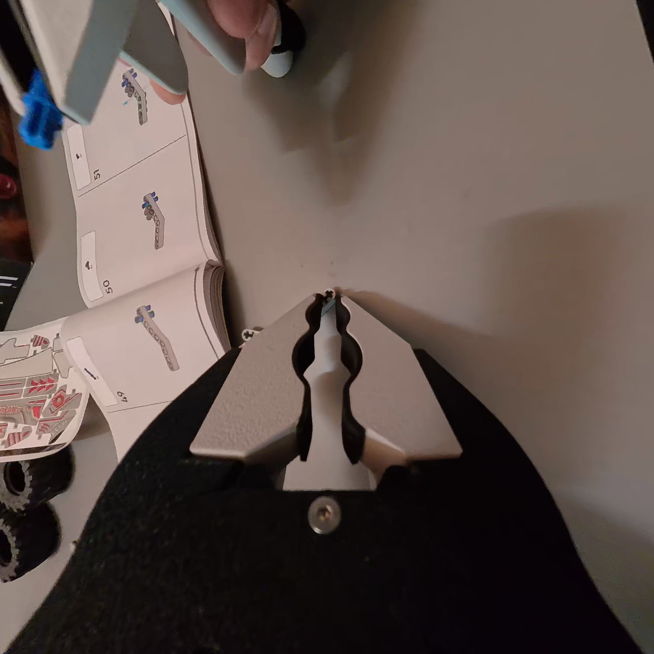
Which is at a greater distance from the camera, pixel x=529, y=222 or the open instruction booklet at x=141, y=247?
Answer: The open instruction booklet at x=141, y=247.
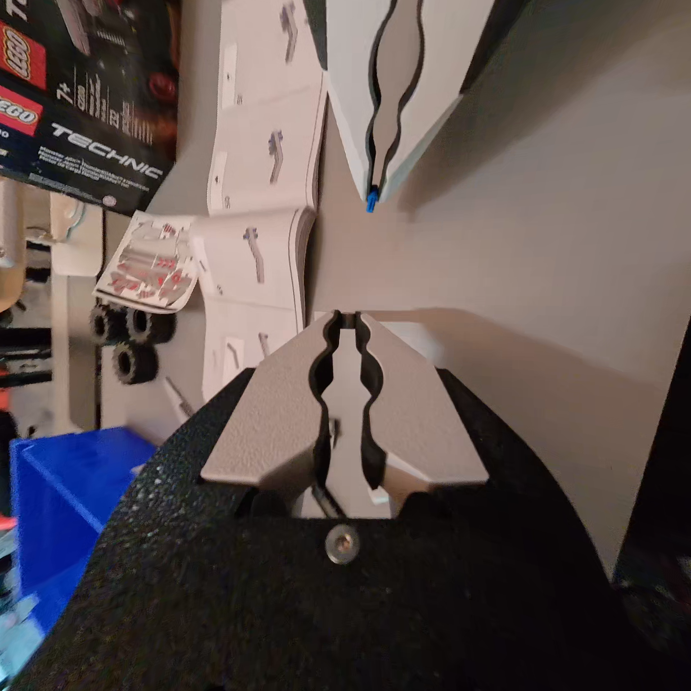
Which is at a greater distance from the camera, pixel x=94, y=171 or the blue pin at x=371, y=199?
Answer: Pixel x=94, y=171.
